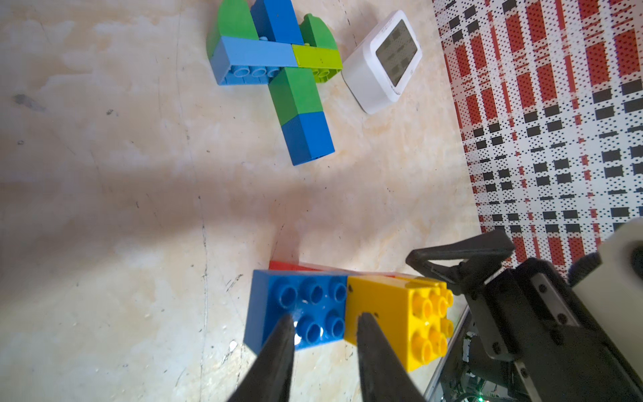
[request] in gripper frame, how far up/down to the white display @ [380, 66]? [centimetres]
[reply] Up by 9.8 cm.
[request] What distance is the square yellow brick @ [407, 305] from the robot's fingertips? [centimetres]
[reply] 3.7 cm.
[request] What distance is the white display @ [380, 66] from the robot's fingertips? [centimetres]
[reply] 26.8 cm.
